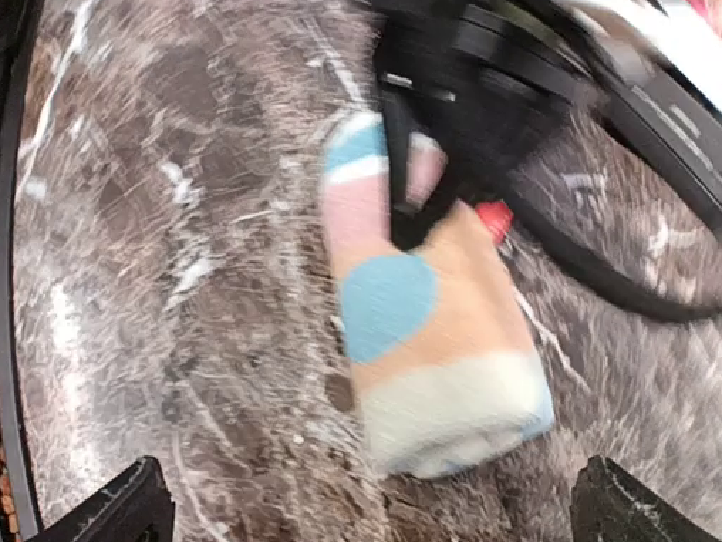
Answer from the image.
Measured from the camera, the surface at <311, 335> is 19.7 centimeters away.
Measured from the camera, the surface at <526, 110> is 14.6 centimeters away.
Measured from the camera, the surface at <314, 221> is 22.3 centimeters away.
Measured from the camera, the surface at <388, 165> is 18.0 centimeters away.
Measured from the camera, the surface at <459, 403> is 13.7 centimeters away.
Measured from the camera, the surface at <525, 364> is 14.0 centimeters away.
